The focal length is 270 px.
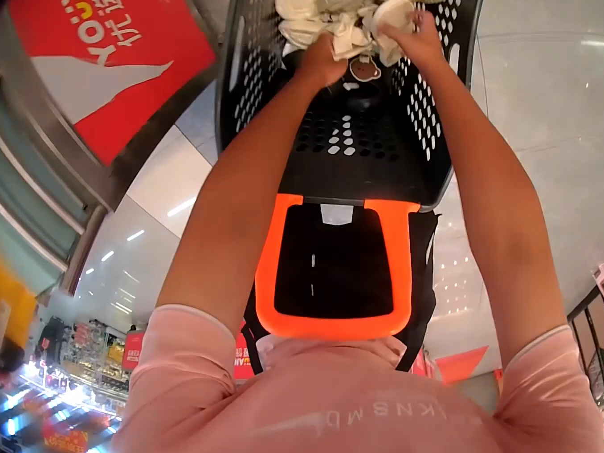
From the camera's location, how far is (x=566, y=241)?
1.651m

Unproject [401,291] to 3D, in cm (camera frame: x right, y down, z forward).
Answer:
(14.9, 9.7, 38.5)

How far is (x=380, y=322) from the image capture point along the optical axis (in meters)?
0.361

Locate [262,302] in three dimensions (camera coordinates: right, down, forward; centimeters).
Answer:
(-5.7, 10.6, 37.3)

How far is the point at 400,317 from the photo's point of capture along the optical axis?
1.194ft

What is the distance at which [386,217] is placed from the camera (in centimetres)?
45.8

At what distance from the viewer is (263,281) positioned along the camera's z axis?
383 millimetres

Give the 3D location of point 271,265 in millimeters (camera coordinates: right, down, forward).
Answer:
(-45, 55, 394)

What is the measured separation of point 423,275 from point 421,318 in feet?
0.292

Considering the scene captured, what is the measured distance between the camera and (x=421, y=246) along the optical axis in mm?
522

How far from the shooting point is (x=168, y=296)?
18.8 centimetres

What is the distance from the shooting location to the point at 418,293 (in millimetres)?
486

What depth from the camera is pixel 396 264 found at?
0.410m
